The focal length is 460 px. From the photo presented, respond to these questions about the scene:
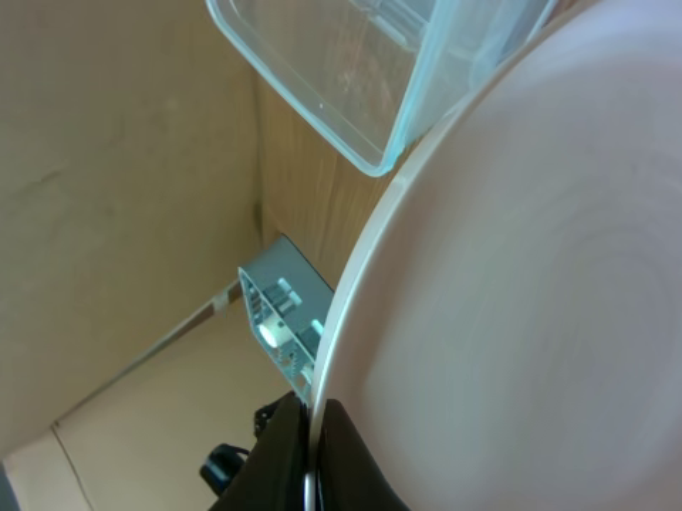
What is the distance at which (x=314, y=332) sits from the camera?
2.611 feet

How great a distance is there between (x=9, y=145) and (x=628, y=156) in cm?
48.0

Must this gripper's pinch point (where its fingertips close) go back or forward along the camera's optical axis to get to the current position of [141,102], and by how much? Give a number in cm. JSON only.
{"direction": "forward", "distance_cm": 38.2}

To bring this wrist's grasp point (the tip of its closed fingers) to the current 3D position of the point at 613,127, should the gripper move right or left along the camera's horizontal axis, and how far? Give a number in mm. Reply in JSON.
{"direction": "right", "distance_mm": 68}

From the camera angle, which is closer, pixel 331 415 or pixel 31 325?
pixel 331 415

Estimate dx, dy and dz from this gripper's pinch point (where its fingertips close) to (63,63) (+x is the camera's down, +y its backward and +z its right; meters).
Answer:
(-0.201, -0.285, -0.234)

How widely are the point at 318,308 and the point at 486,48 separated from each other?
0.58 meters

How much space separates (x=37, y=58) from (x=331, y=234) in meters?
0.41

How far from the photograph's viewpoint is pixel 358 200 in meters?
0.55

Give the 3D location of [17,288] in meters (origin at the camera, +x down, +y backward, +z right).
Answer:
(0.043, -0.559, -0.414)

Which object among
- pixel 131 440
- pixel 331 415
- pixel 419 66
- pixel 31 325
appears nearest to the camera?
pixel 331 415

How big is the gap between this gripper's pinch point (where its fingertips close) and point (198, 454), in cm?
116.8

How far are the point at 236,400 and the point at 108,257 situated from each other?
0.65 m

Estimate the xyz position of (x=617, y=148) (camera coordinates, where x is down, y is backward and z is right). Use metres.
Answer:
(-0.025, -0.110, 0.063)

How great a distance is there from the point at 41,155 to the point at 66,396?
70.2 centimetres

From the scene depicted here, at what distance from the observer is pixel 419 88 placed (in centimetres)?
20.5

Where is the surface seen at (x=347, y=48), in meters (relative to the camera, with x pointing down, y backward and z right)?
(-0.181, -0.402, 0.005)

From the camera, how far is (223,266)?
990 millimetres

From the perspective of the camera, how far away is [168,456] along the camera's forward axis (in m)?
1.09

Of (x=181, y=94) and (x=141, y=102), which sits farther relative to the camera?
(x=181, y=94)

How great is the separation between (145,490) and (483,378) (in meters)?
1.19

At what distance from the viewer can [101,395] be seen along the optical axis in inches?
43.18

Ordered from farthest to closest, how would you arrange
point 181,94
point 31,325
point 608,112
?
point 31,325 → point 181,94 → point 608,112

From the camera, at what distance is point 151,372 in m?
1.15

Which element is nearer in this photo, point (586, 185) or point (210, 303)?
point (586, 185)

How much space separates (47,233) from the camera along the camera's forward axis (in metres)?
0.52

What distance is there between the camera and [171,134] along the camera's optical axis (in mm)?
548
